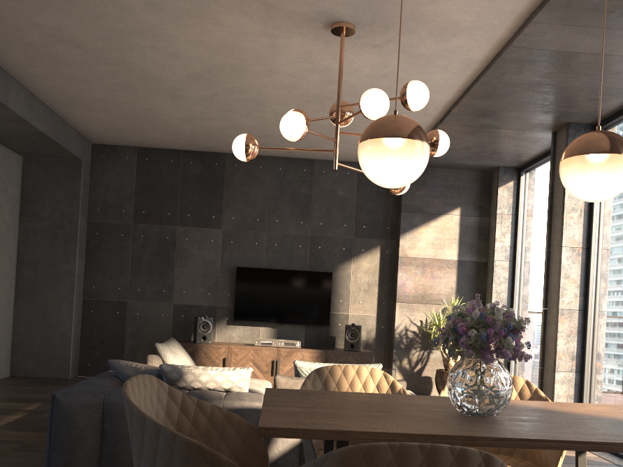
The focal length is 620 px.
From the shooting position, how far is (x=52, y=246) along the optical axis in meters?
7.81

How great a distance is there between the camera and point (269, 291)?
8086 millimetres

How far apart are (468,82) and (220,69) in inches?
82.7

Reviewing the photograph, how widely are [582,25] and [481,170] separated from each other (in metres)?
4.20

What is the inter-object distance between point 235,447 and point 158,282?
6.14 m

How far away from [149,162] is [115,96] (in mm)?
2032

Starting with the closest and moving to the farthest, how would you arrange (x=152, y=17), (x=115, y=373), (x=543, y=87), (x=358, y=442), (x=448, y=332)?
(x=448, y=332) → (x=358, y=442) → (x=115, y=373) → (x=152, y=17) → (x=543, y=87)

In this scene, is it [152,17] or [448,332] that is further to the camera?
[152,17]

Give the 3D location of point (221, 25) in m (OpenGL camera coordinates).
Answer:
(-0.64, 1.47, -4.58)

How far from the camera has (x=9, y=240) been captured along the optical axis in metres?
7.57

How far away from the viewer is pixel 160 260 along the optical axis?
321 inches

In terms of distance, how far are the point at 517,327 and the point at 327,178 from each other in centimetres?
651

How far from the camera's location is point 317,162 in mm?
8393

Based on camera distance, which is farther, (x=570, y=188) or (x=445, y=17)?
(x=445, y=17)

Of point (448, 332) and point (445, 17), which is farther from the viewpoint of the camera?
point (445, 17)

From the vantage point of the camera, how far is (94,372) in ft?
26.1

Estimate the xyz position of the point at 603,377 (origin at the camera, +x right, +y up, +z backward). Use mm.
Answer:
(2657, -1308, -5464)

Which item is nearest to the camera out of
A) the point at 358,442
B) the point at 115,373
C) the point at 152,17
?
the point at 358,442

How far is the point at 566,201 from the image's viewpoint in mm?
5978

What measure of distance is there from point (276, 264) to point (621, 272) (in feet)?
14.0

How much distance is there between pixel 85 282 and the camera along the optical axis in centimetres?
807

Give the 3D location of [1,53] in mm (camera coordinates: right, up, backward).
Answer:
(-2588, 1489, -5374)

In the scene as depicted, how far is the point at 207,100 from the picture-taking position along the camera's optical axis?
6.24 metres
